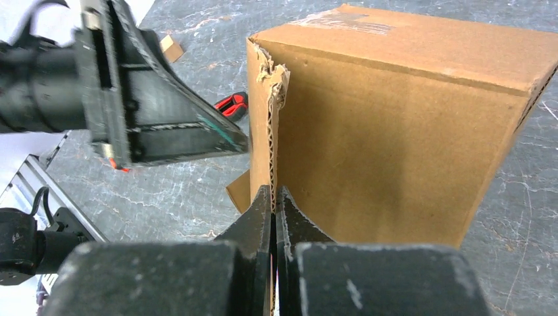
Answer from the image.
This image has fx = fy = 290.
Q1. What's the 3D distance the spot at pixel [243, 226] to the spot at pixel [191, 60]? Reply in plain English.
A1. The spot at pixel [243, 226] and the spot at pixel [191, 60] sit about 19.1 inches from each other.

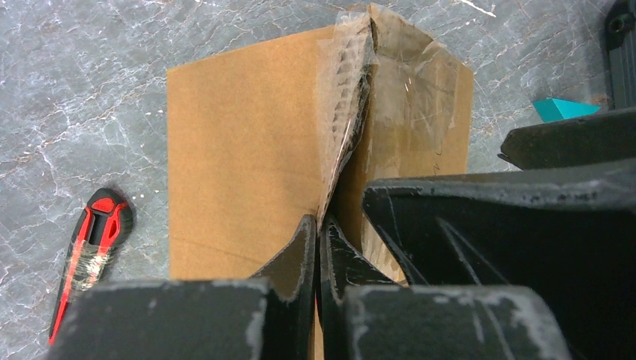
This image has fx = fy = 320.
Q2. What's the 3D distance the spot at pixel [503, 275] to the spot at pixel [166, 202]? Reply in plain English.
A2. The spot at pixel [503, 275] and the spot at pixel [166, 202] sit about 11.4 inches from each other.

